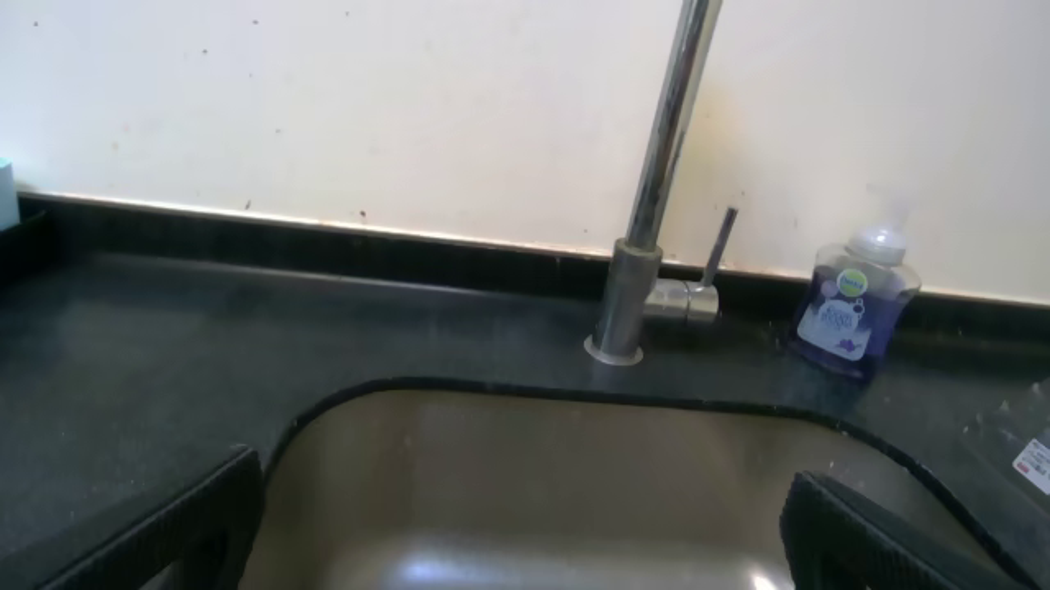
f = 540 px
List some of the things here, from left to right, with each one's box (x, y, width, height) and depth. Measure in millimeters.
metal sink: [241, 392, 753, 198], 324 mm
metal faucet: [584, 0, 153, 365], 423 mm
purple soap bottle: [789, 225, 131, 155], 466 mm
clear plastic package: [961, 380, 89, 136], 382 mm

